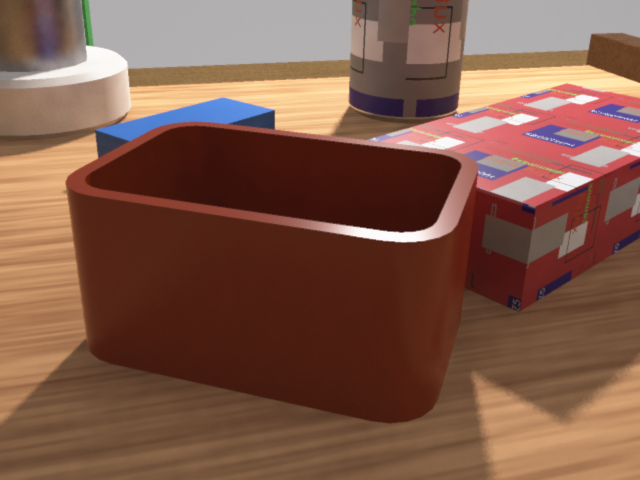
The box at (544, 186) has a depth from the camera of 26cm.
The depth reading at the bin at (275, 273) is 20cm.
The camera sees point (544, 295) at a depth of 27cm.
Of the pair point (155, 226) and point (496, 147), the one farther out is point (496, 147).
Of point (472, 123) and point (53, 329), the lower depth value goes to point (53, 329).
